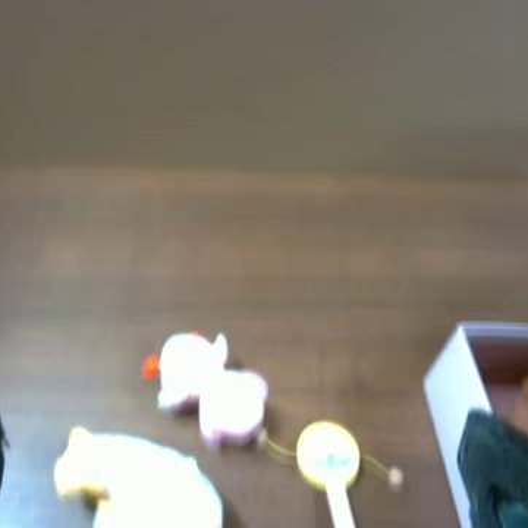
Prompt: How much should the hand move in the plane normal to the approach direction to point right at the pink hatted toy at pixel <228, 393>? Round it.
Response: left: 0.01 m, down: 0.18 m

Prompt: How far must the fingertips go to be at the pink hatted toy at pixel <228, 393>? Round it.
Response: roughly 0.28 m

